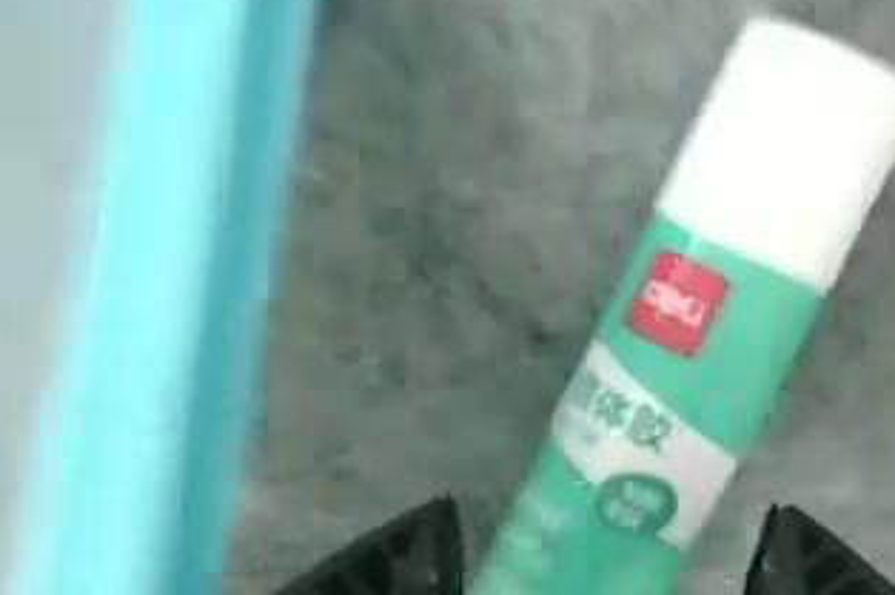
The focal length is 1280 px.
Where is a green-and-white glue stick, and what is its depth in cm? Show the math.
Pixel: (685, 391)
Opposite edges: (577, 369), (746, 453)
Apparent span = √((746 - 577)² + (453 - 369)²) = 189 px
Physical span ≈ 2.0 cm
Distance = focal length × physical span / apparent span = 1280 × 2.0 / 189 = 13.5 cm
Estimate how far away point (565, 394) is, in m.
0.14
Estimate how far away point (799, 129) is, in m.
0.13
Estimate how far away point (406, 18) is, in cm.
14.4
